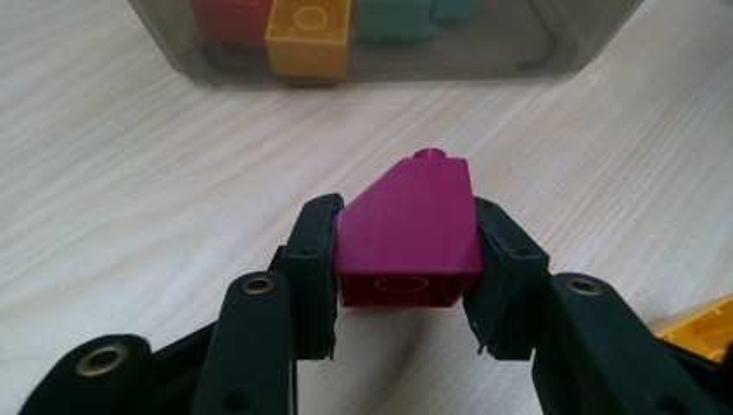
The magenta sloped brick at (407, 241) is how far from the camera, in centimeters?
8.8 cm.

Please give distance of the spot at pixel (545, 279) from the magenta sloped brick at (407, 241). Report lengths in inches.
1.2 in.

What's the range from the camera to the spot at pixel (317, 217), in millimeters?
92 mm.

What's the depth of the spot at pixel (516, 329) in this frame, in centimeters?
7.6 cm.

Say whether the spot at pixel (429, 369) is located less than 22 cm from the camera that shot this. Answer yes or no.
Yes.

